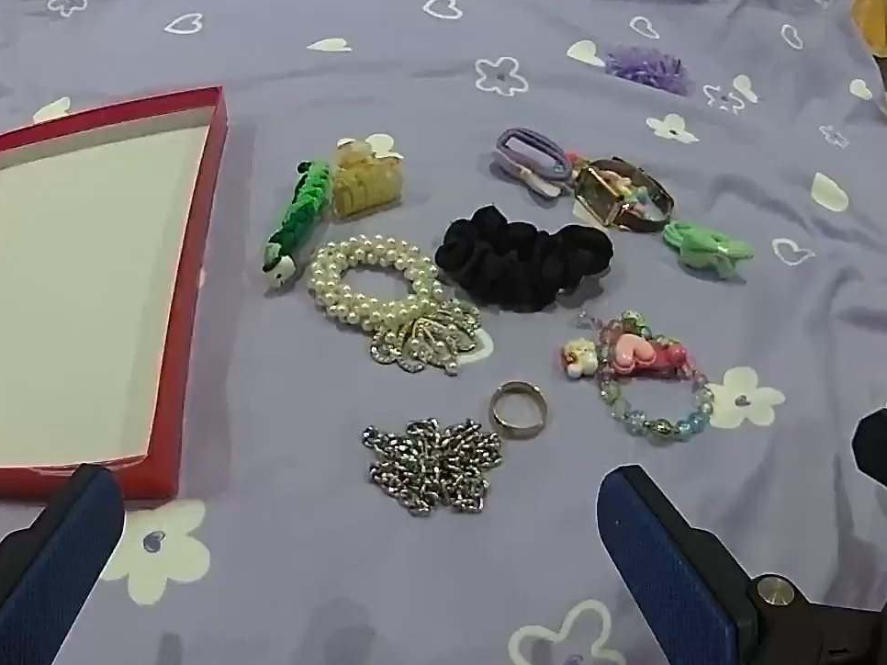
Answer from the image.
Question: If a cursor that belongs on the green clip sat on the watch instead, which way would it be off, right or left?
Answer: Right

Question: Loading items starting from the right side of the image, is the green bow loaded before or after the green clip?
Answer: Before

Question: Placing cropped thumbnails of the black scrunchie and the green bow side by side in their original left-to-right order, which would be at the right end, the black scrunchie or the green bow?
Answer: The green bow

